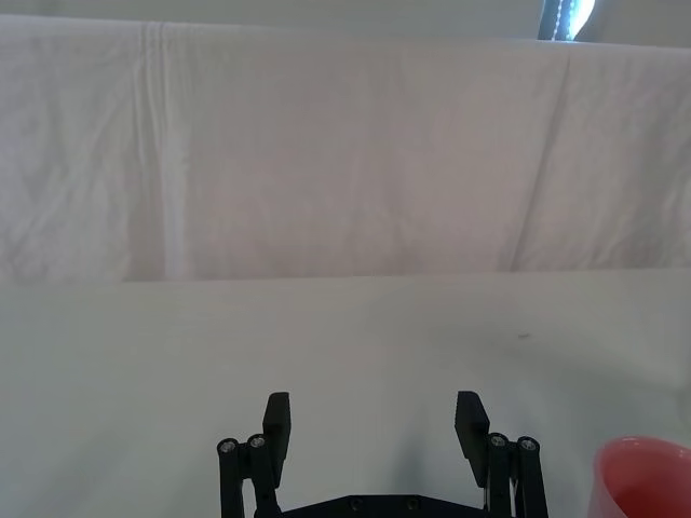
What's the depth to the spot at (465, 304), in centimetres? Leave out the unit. 51.8
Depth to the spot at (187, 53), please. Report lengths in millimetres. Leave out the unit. 478
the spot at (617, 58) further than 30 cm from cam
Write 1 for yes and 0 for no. 1
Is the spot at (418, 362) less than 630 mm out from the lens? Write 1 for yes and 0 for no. 1
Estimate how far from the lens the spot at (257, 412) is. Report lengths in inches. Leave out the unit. 13.9
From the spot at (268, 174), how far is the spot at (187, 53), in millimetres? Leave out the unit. 163
